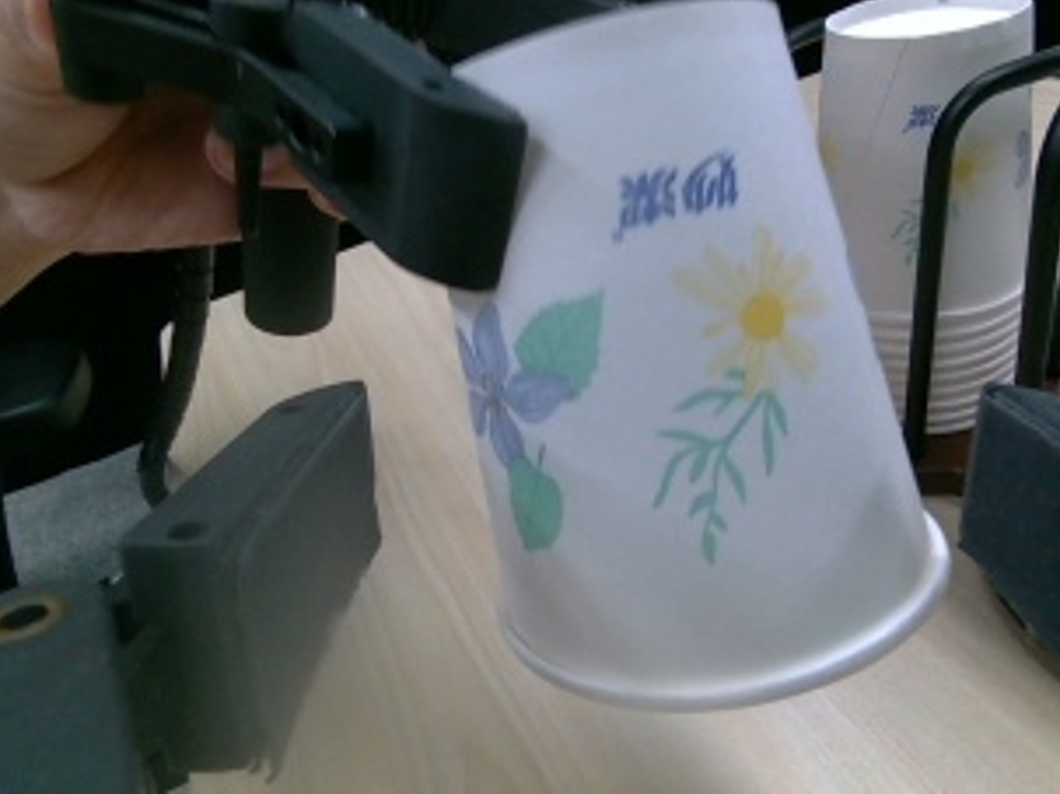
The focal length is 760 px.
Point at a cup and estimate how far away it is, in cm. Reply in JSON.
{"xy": [722, 547], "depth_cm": 8.1}
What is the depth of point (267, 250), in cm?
19.8
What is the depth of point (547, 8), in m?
0.138
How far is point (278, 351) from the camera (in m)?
0.409
